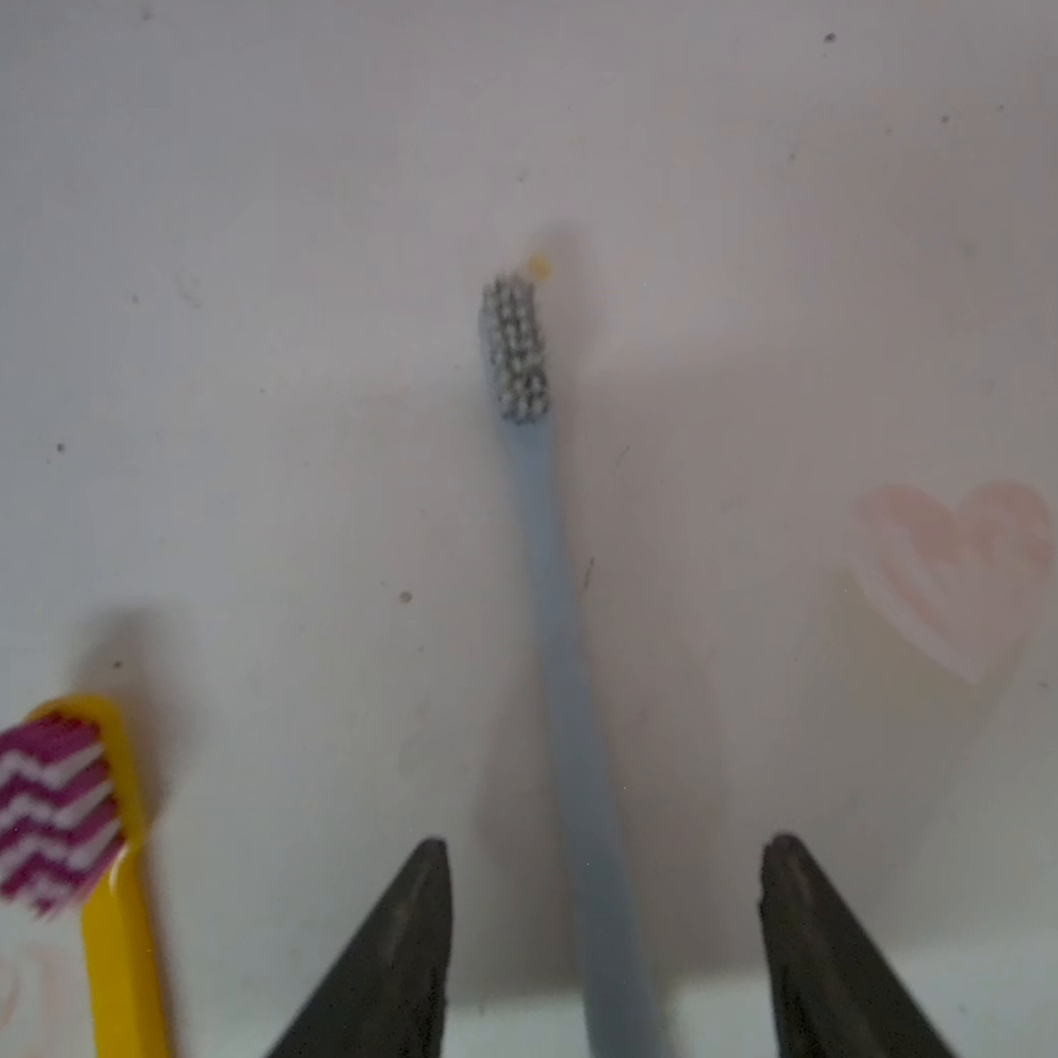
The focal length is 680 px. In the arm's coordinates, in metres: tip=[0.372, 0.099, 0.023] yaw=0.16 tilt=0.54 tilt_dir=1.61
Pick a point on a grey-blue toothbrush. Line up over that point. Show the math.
Grey-blue toothbrush: pixel (620, 1000)
Going straight down, the gripper lands at: (605, 824)
Gap right in the image ~ 0.003 m
Gap up in the image ~ -0.025 m
Image right, in the arm's axes = (cos(yaw), sin(yaw)) = (cos(0.16), sin(0.16)) = (0.987, 0.159)
Image up, in the arm's axes = (-sin(yaw), cos(yaw)) = (-0.159, 0.987)
Move = gap right * image right + gap up * image up = 0.003 * (0.987, 0.159) + (-0.025) * (-0.159, 0.987) = (0.007, -0.024) m
Target = tip + move = (0.372, 0.099) + (0.007, -0.024) = (0.379, 0.075) m
Distance to move = sqrt(0.007**2 + (-0.024)**2) = 0.025 m
Lined up before moving (within 0.02 m)? 0.025 >= 0.02, so no
